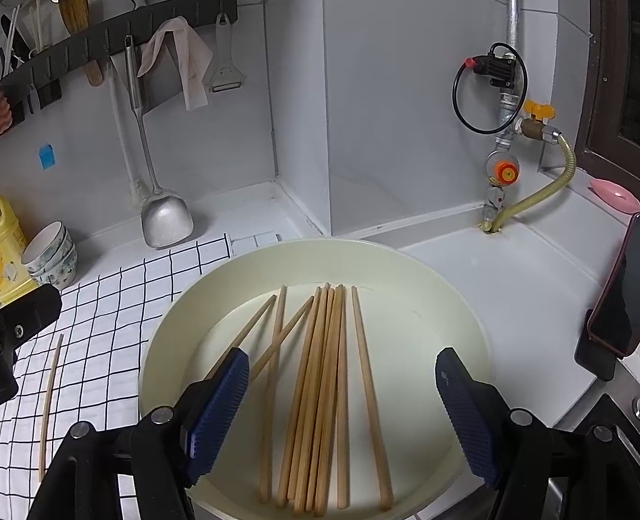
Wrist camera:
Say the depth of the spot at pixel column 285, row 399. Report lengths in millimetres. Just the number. 248
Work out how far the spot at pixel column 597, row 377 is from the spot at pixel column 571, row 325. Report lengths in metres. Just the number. 0.09
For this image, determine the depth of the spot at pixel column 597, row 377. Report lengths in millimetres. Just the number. 233
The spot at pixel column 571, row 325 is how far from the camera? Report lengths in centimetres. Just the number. 30
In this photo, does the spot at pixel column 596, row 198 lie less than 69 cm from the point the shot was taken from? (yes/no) Yes.
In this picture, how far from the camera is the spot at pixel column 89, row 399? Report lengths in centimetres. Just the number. 26
